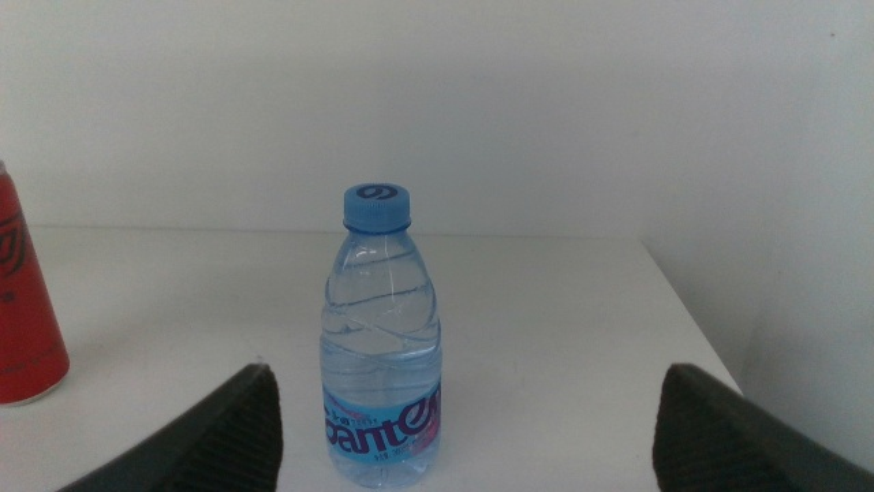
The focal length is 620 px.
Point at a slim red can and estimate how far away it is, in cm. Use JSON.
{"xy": [34, 361], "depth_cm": 40.2}
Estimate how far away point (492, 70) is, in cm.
59.0
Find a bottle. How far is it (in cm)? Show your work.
Pixel: (380, 321)
Edges: (321, 335), (440, 335)
Size in the image = 440 − 321 = 119 px
True size ≈ 6.3 cm
Depth = focal length × true size / size in the image = 620 × 6.3 / 119 = 32.8 cm
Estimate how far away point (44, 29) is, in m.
0.576
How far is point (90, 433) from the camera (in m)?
0.376
